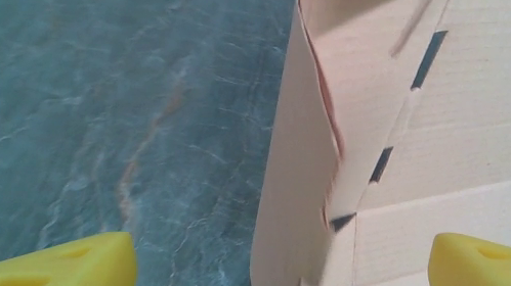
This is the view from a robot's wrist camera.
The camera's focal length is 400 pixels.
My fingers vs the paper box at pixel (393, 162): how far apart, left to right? right by 3.9 cm
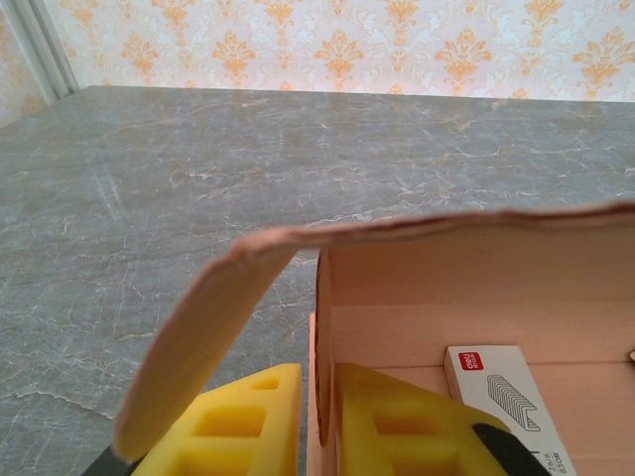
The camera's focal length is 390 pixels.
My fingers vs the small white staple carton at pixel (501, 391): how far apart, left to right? right by 7.1 cm
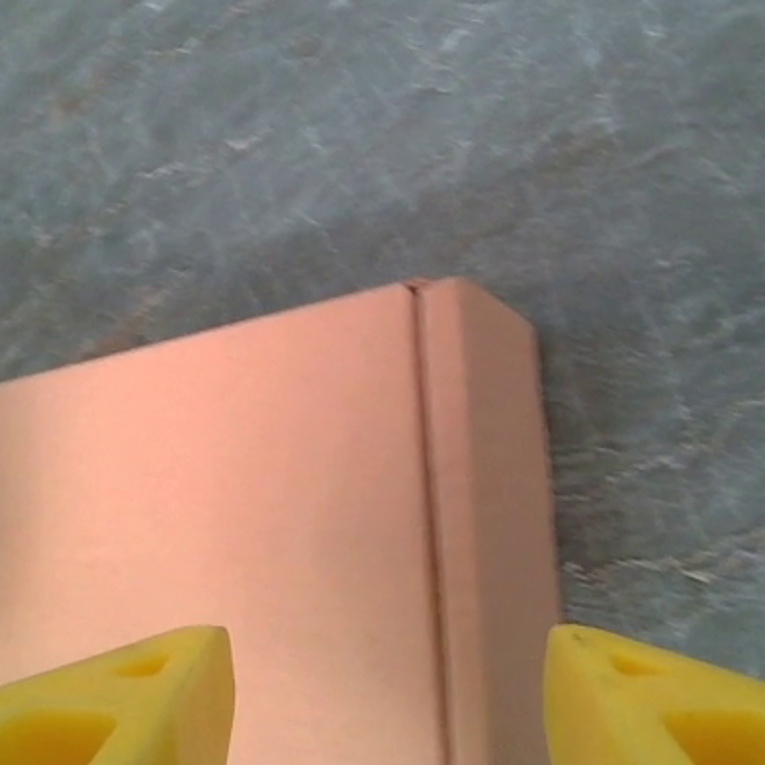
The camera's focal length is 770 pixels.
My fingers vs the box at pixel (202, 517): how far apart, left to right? left by 3.3 cm
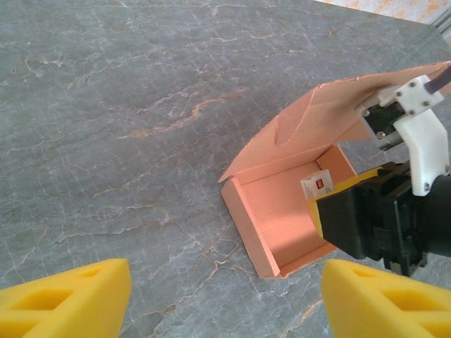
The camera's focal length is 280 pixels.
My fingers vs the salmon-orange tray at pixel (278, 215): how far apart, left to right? right by 6.1 cm
